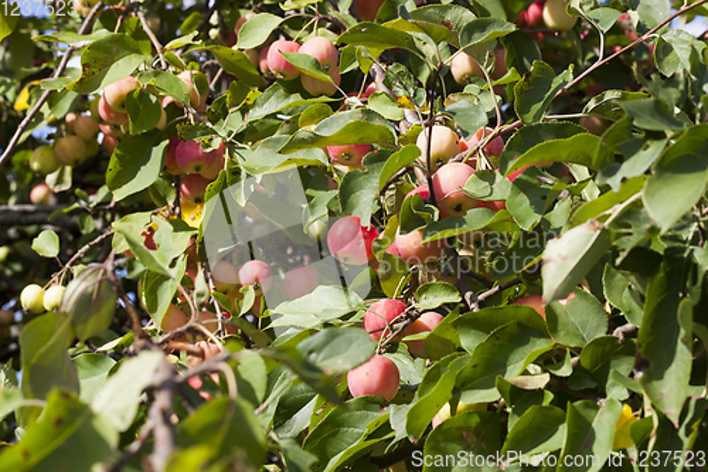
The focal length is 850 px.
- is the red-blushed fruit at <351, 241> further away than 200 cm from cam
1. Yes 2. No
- 2
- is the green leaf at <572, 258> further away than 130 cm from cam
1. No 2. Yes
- 1
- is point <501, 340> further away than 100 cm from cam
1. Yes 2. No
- 2
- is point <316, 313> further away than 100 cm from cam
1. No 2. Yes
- 1
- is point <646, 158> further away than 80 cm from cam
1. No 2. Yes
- 1
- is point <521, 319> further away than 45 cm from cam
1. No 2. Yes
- 2
